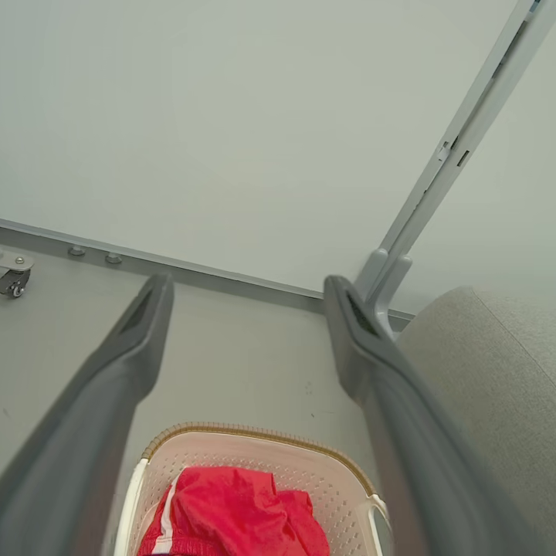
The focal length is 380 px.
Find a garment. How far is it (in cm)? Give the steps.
Location: (228, 518)
Opposite edges: (156, 511), (311, 511)
Span in pixels = 311 - 156 = 155 px
True span: about 20.1 cm
Depth = focal length * true span / span in pixels = 380 * 20.1 / 155 = 49.3 cm
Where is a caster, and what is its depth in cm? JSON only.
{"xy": [11, 283], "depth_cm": 70.2}
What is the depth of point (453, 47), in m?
0.65
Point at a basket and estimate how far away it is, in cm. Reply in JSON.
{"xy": [310, 468], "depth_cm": 50.6}
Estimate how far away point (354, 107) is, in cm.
70.0
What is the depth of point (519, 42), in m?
0.65
